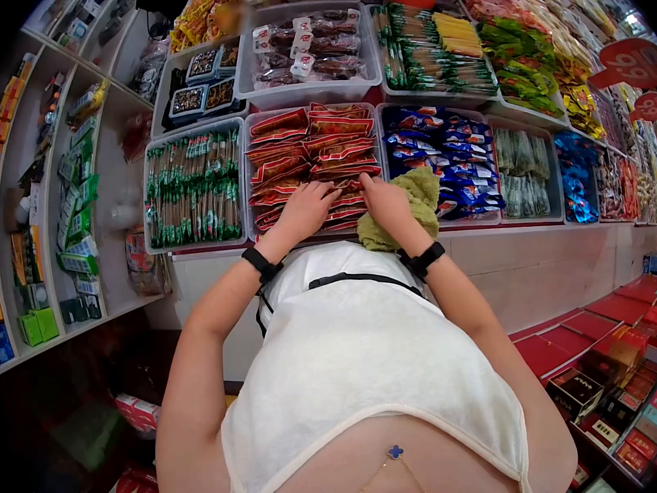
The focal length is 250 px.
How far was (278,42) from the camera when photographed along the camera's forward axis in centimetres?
45.1

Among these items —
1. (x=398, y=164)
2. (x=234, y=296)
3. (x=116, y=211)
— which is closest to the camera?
(x=234, y=296)

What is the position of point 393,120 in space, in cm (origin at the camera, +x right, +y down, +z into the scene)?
(14.6, -28.7, 51.1)

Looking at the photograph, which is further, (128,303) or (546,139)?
(128,303)

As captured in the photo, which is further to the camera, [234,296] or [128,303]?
[128,303]

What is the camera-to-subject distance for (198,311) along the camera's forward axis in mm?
328

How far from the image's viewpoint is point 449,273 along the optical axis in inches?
14.42

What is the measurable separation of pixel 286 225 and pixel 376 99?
0.36 meters

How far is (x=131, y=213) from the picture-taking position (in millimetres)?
1067

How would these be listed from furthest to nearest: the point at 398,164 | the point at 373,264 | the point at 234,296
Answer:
the point at 398,164
the point at 373,264
the point at 234,296

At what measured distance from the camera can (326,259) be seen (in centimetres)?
40.2

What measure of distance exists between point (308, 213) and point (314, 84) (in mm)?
268

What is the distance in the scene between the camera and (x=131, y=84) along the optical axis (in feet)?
2.75

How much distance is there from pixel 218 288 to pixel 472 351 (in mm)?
334

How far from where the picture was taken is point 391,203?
16.21 inches

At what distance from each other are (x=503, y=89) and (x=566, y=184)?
1.240ft

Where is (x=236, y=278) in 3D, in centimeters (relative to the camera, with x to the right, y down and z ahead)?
(-13.8, 4.7, 35.8)

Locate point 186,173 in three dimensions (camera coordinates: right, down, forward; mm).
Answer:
(-337, -174, 516)

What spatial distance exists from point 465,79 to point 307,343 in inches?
23.08

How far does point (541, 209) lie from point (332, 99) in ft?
2.24

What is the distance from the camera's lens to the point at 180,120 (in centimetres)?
52.3

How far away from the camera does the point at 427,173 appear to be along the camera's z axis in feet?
1.48
